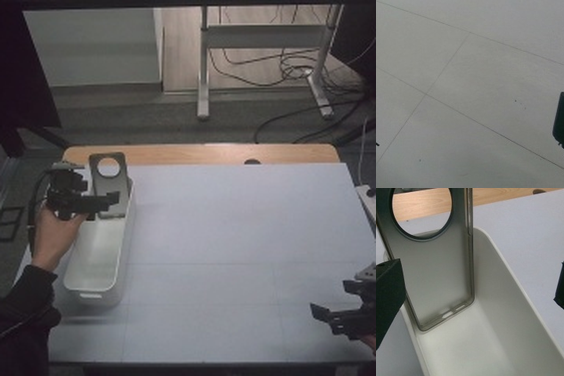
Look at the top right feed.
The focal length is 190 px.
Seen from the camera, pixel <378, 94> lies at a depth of 8.1 in.
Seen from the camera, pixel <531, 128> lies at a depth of 7.0 in.
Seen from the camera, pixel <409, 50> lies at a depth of 9.0 in.
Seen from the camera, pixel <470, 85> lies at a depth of 7.9 in.
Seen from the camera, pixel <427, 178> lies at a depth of 6.5 in.
